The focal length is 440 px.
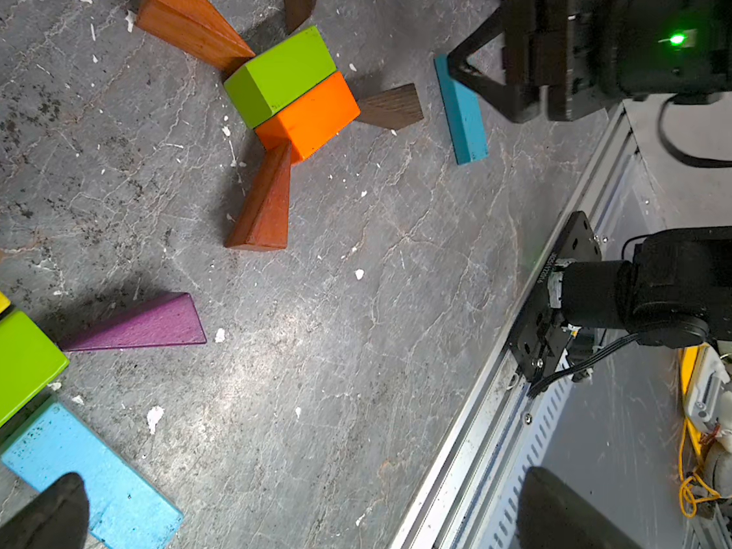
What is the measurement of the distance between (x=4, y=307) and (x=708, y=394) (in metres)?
0.885

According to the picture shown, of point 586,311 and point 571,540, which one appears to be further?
point 586,311

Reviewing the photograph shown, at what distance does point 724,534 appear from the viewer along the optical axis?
29.68 inches

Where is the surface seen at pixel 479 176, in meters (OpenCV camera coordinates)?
(0.100, -0.086, 0.416)

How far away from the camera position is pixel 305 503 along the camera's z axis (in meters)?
0.276

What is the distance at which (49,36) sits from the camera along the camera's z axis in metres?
0.183

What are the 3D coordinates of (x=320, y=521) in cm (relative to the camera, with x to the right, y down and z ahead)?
(-3.1, 14.8, 28.5)

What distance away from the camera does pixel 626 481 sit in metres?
0.593

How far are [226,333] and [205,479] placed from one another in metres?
0.075

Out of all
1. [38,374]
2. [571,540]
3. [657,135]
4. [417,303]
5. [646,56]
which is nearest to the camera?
[571,540]

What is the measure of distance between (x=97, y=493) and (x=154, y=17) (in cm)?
21.7

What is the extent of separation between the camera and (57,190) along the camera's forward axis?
185 millimetres

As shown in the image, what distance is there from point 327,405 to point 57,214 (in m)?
0.191

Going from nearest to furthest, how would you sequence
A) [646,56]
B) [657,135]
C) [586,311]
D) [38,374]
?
[38,374]
[646,56]
[586,311]
[657,135]

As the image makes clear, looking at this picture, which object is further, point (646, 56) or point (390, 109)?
point (390, 109)

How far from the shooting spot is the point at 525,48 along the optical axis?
25.0cm

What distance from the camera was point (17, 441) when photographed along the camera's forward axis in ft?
0.534

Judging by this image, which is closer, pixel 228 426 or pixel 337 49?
pixel 228 426

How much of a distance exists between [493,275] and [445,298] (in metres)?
0.072

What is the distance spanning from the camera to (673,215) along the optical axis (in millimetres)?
735

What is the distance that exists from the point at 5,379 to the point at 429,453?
0.292 m

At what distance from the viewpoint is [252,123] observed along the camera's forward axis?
0.252m

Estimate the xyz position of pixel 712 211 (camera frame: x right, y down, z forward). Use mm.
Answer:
(488, -87, 702)
